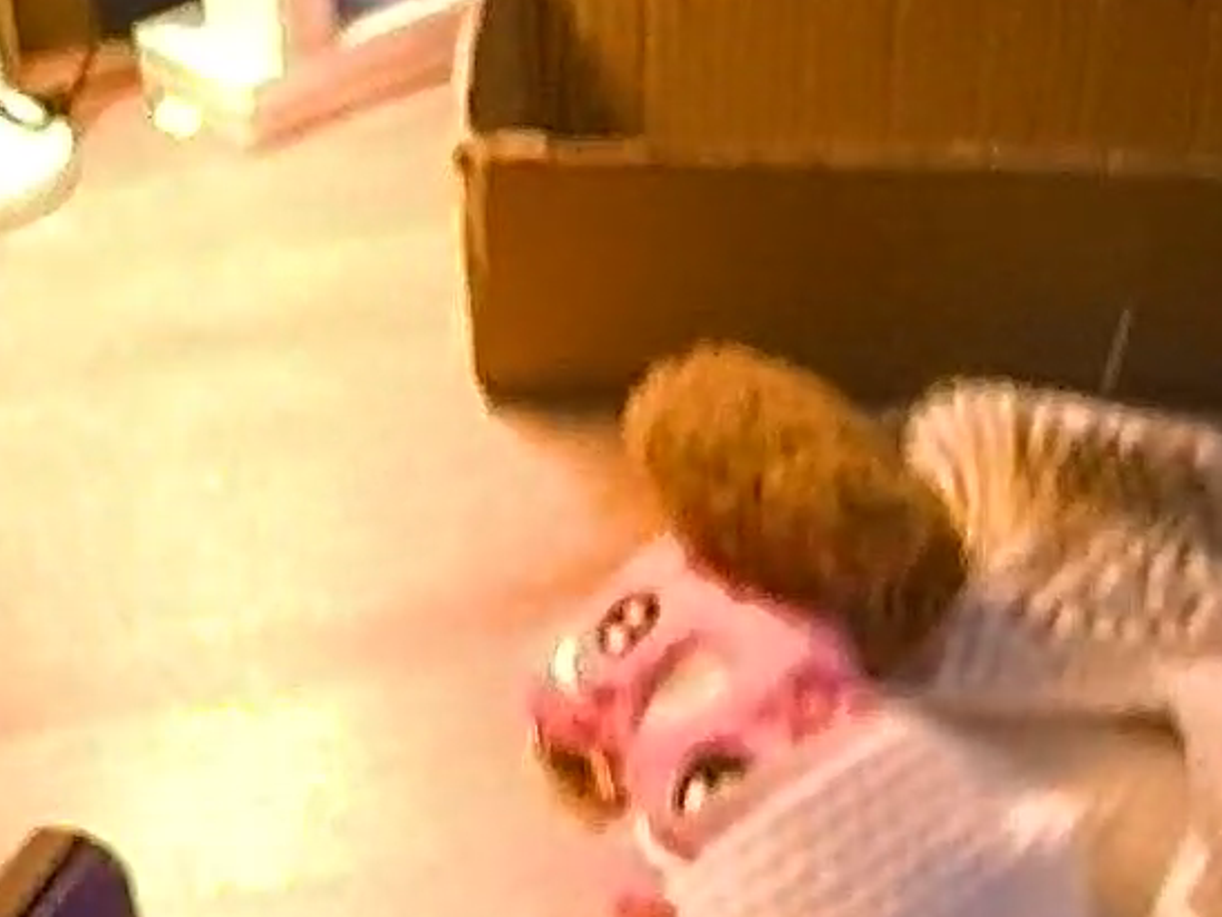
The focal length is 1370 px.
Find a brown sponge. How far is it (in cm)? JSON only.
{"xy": [768, 469], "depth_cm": 21.4}
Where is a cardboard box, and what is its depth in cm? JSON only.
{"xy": [868, 228], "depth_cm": 27.1}
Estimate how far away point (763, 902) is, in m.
0.180
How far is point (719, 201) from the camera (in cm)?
26.7
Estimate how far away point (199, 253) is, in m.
0.360
